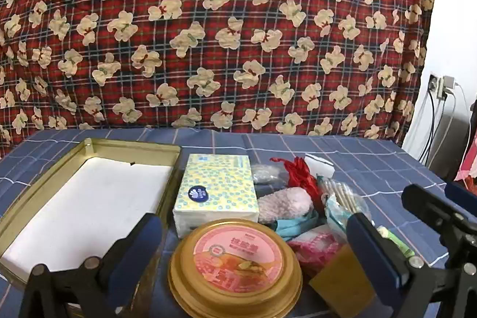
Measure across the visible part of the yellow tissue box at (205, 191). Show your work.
Actual span ≈ 9.4 cm
Endpoints: (176, 197), (253, 182)
Span in pixels = sqrt((253 - 176)^2 + (197 - 182)^2) = 78 px
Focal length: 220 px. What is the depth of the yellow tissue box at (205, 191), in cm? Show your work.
Depth = focal length * actual span / span in pixels = 220 * 9.4 / 78 = 26.5 cm
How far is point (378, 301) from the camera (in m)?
0.175
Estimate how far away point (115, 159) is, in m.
0.345
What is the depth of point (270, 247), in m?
0.186
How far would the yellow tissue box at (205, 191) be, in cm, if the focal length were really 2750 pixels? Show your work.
Depth = focal length * actual span / span in pixels = 2750 * 9.4 / 78 = 331.4 cm
